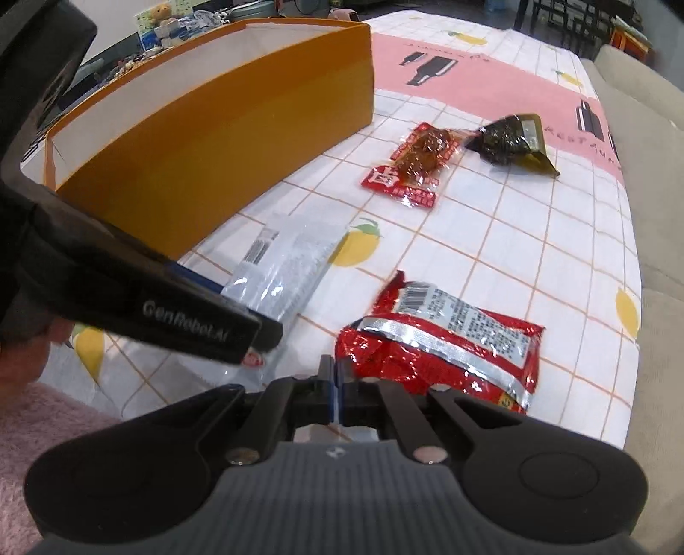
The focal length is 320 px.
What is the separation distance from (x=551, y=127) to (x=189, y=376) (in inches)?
18.67

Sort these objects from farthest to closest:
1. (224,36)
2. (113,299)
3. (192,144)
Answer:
(224,36) → (192,144) → (113,299)

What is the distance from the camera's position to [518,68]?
1.382ft

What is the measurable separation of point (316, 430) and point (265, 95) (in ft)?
0.741

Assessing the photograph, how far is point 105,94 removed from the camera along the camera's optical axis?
238mm

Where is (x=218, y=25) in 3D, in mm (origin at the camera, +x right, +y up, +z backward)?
(-690, 1522, -1281)

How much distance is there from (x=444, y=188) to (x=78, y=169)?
27.3 cm

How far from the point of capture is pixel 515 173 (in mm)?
261

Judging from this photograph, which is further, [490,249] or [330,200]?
[330,200]

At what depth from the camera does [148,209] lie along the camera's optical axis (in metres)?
0.185

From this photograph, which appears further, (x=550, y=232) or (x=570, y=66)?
(x=570, y=66)

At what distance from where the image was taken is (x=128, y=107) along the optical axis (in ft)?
0.887

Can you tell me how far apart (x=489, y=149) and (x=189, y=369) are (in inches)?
12.28

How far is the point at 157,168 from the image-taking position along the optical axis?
17.2 cm

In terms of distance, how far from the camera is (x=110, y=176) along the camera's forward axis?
149 mm

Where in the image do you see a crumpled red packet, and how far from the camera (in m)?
(440, 342), 0.157 m

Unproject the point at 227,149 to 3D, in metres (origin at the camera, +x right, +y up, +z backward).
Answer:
(-0.080, 0.102, -0.208)

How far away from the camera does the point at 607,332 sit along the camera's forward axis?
171 millimetres
